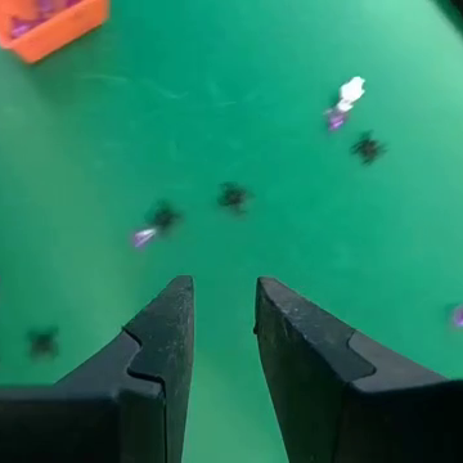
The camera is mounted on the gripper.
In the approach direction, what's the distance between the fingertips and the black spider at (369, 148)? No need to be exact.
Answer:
32 cm
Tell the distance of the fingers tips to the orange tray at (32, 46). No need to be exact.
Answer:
36 cm
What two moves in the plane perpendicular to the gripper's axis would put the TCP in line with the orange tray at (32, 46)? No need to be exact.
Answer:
left by 16 cm, then up by 8 cm
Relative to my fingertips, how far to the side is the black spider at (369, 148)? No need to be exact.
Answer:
right by 16 cm
